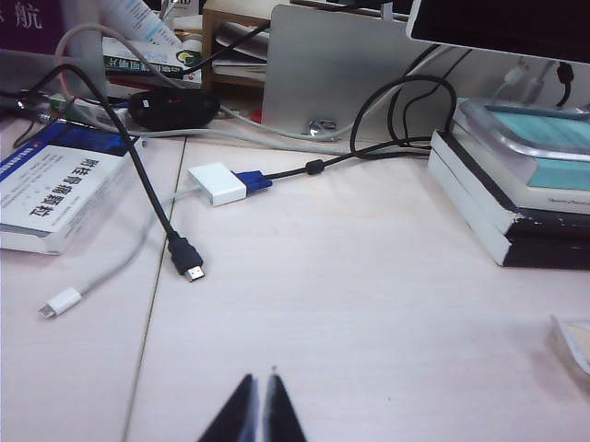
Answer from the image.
Q: Lateral offset direction of the packet located at (576, 339) relative to the TCP: left or right?
A: right
Q: How much lateral travel brings the tool tip in line with the blue-white box located at (57, 198)? [inches] Leave out the unit. Positive means right.
A: -8.1
Q: For alignment with the white adapter located at (218, 183), would you move the gripper left or right?
A: left
Q: What's the camera depth reading for the packet located at (576, 339)? [inches] Leave out the unit.
A: 13.8
